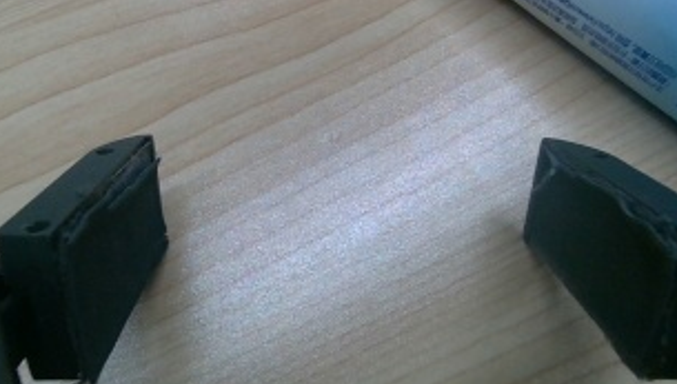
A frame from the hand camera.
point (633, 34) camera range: 11.2cm
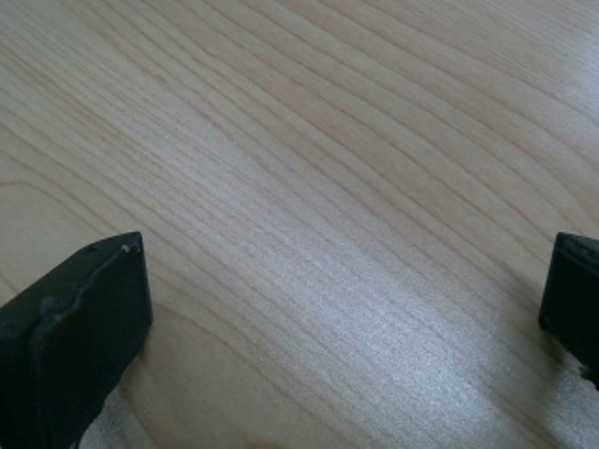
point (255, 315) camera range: 9.9cm
